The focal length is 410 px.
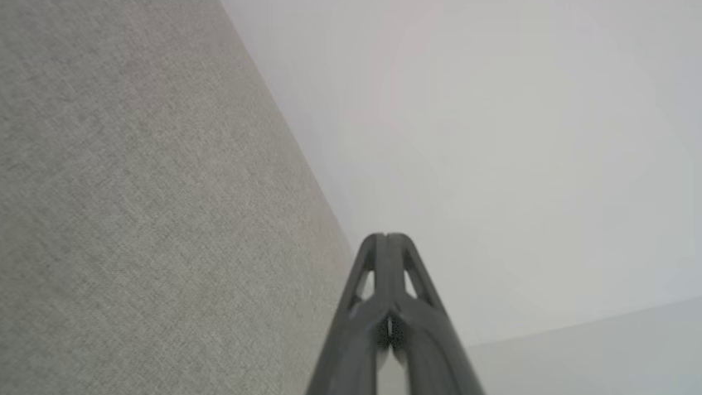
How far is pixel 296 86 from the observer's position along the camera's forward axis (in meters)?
0.568

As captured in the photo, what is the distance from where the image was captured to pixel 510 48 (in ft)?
1.573

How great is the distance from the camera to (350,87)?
1.827 feet

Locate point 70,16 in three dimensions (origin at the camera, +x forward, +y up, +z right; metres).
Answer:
(0.201, 0.088, -0.136)

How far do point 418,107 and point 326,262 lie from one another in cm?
28.6

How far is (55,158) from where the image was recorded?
0.177m

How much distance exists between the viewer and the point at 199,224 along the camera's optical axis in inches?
9.37

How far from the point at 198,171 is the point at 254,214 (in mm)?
51

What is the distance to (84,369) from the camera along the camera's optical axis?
167 mm

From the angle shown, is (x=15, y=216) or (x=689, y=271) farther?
(x=689, y=271)

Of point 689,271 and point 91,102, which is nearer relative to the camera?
point 91,102

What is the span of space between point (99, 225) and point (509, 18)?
1.521 feet

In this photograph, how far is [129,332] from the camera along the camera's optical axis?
0.611ft

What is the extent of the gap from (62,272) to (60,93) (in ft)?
0.262

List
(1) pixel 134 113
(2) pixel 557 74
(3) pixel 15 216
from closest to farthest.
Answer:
(3) pixel 15 216, (1) pixel 134 113, (2) pixel 557 74

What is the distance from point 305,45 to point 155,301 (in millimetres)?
423

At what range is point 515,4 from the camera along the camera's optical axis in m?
0.450

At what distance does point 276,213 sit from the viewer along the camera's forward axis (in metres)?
0.311

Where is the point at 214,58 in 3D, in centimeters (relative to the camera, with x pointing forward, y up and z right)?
(30.3, 10.3, -10.0)

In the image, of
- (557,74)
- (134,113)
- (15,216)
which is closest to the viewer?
(15,216)

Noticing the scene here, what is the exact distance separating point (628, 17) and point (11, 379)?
581 mm

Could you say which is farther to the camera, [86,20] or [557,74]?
[557,74]

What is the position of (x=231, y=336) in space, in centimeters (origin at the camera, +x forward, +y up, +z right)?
(23.8, -7.8, -6.7)
